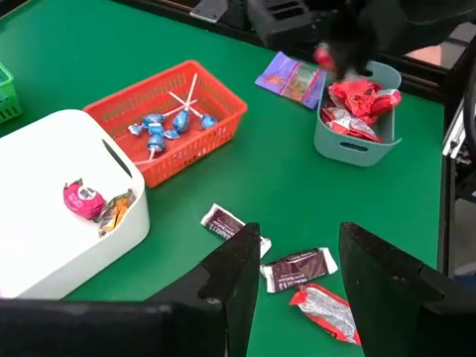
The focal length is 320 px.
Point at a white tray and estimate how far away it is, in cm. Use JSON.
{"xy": [12, 233], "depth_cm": 31.9}
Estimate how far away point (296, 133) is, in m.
0.443
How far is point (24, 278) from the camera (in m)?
0.299
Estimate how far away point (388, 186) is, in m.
0.410
